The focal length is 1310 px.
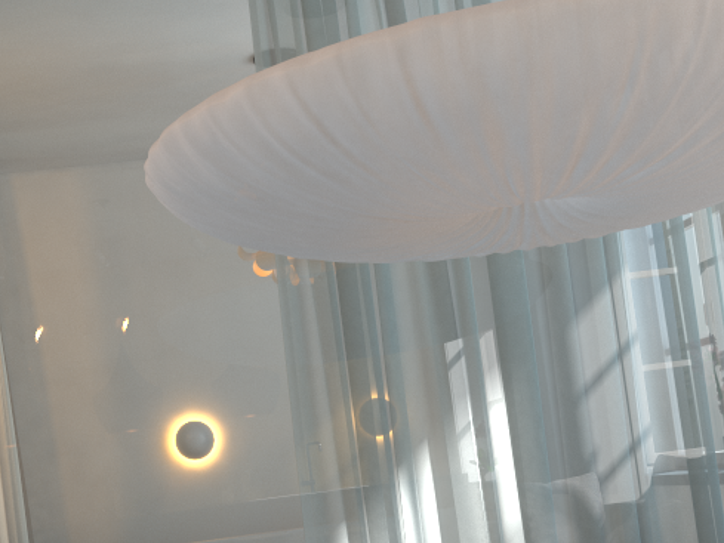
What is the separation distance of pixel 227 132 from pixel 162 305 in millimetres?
1544

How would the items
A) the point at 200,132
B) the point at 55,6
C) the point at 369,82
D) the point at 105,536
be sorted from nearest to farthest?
the point at 369,82 → the point at 200,132 → the point at 105,536 → the point at 55,6

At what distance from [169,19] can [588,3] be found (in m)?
2.08

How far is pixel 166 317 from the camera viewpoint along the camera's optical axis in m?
3.63

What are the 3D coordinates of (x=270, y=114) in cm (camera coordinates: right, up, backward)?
(-14, 24, -209)

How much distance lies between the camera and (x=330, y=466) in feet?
11.9

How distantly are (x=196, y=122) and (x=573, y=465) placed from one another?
6.36ft

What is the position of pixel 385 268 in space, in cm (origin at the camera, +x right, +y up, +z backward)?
(7, 1, -374)

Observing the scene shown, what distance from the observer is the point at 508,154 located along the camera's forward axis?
2.13 m

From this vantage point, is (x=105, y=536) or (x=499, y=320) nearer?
(x=105, y=536)

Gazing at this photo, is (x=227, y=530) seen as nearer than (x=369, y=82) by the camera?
No

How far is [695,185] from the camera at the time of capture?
2473 mm

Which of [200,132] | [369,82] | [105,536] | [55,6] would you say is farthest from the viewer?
[55,6]

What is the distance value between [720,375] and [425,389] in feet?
2.87

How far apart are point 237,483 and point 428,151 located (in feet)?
5.67

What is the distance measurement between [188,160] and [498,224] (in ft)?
2.40

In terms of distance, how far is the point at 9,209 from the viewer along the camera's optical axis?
11.9ft

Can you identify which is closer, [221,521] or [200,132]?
[200,132]

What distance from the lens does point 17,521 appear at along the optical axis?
3.48m

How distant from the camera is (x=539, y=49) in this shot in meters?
1.94

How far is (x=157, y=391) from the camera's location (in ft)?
11.8

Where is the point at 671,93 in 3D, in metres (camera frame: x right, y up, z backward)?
(0.47, 0.27, -2.04)

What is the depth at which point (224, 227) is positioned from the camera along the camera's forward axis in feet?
8.33
